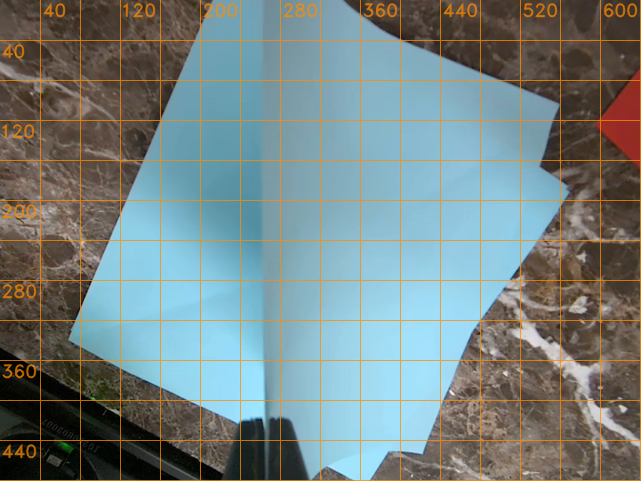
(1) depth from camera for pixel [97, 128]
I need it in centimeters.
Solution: roughly 14.9 centimeters
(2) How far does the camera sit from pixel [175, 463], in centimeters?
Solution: roughly 18.9 centimeters
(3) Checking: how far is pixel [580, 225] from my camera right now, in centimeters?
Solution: roughly 20.3 centimeters
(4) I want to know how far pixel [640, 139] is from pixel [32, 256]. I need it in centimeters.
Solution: roughly 30.6 centimeters
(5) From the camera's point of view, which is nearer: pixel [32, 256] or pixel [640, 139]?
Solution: pixel [32, 256]
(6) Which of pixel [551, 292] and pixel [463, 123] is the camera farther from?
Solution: pixel [551, 292]
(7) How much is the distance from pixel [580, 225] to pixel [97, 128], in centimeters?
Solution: roughly 24.5 centimeters
